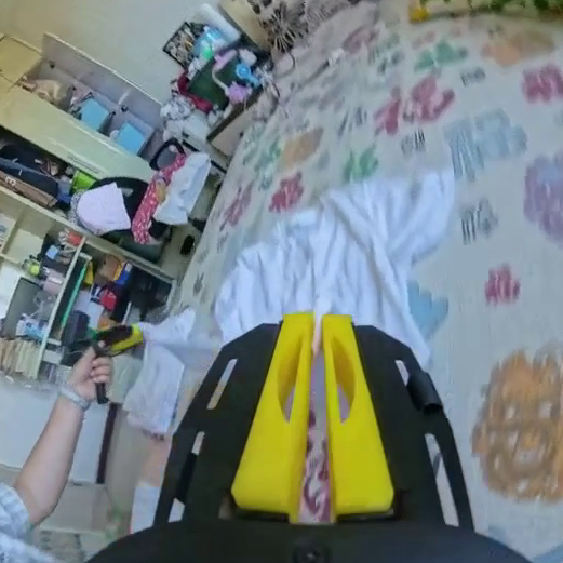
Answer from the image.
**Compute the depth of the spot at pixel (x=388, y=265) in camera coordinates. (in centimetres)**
46.2 cm

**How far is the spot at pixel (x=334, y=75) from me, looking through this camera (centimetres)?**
106.4 cm

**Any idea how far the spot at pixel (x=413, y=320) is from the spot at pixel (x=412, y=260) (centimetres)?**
9.6 cm

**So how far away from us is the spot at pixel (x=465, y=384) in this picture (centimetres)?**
30.2 cm

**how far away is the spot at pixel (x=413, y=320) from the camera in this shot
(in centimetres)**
39.2 cm

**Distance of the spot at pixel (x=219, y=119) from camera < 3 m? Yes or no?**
Yes

